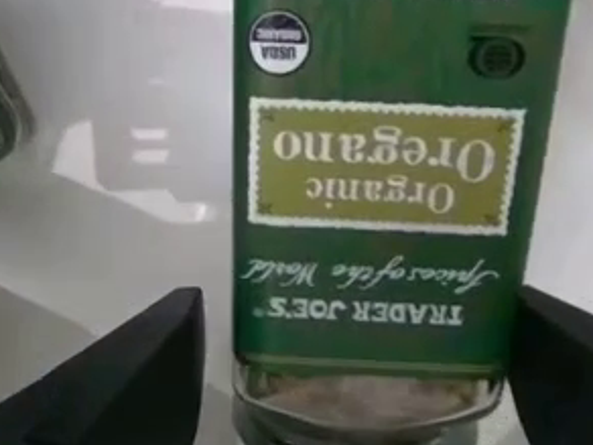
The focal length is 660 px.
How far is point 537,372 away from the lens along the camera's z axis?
3.62 inches

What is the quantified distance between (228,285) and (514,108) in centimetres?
8.5

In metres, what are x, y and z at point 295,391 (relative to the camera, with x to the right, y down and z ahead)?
(0.000, 0.024, 0.093)

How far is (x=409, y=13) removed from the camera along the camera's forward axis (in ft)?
0.249

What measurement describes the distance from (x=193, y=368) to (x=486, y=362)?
4.3cm

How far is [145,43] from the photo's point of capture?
0.127m

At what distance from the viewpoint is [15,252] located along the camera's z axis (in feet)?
0.480

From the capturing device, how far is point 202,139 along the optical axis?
0.134 m

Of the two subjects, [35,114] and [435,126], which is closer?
[435,126]

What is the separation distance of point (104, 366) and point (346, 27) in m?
0.048

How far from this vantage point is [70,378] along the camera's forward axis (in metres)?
0.071

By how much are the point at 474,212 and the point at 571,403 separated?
27mm

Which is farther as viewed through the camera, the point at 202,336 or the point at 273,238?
the point at 202,336

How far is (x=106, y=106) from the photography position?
13.2 centimetres

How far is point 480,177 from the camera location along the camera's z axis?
8.3 cm

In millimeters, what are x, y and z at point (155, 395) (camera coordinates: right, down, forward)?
(-17, 21, 81)

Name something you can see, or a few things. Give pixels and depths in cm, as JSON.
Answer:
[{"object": "oregano jar", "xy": [384, 137], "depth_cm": 8.1}]

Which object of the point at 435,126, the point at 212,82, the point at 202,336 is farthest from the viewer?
the point at 212,82
